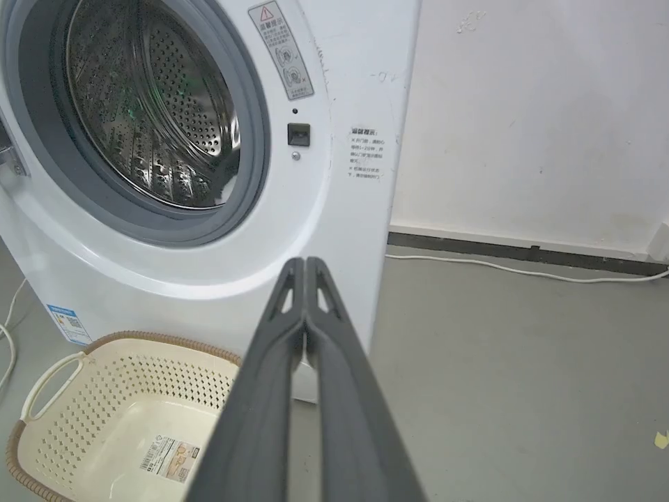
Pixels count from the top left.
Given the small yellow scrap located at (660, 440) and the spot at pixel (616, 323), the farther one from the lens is the spot at pixel (616, 323).
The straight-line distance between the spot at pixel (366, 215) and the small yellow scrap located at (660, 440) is 66.2 cm.
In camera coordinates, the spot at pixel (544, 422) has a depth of 61.1 cm.
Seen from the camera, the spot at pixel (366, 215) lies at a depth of 35.1 cm.
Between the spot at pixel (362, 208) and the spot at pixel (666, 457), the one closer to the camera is the spot at pixel (362, 208).
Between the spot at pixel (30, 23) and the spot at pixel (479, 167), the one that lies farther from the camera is the spot at pixel (479, 167).
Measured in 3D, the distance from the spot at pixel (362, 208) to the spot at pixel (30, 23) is 41.0 cm.
